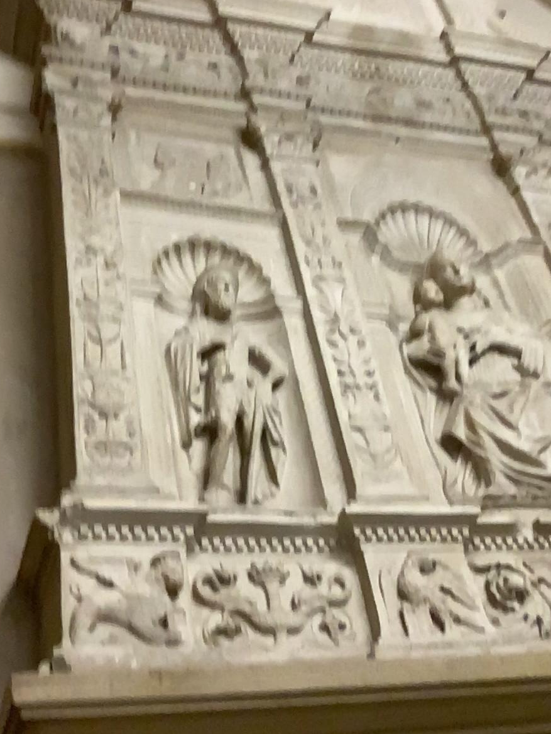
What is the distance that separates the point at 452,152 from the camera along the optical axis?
9.95ft

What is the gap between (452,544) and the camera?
6.67 ft

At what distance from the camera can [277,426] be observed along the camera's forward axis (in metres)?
2.19

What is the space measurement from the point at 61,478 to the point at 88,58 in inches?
46.3

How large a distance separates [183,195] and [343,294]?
19.5 inches

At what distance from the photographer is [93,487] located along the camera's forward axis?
1.85 metres

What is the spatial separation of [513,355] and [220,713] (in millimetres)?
1248

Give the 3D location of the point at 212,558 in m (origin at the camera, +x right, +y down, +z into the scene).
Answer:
(-0.11, 0.34, 1.86)

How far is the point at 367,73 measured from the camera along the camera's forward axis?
10.4 feet

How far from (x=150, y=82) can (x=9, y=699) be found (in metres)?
1.74

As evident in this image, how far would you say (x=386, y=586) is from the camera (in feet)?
6.31

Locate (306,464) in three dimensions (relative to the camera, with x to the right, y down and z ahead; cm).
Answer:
(6, 20, 213)

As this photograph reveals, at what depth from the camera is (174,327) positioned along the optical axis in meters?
2.26

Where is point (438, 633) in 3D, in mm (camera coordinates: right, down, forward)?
(297, 486, 1884)

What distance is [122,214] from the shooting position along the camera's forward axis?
2421 millimetres

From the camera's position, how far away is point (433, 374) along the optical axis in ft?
7.85

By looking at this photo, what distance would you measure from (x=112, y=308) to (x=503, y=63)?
1.85m
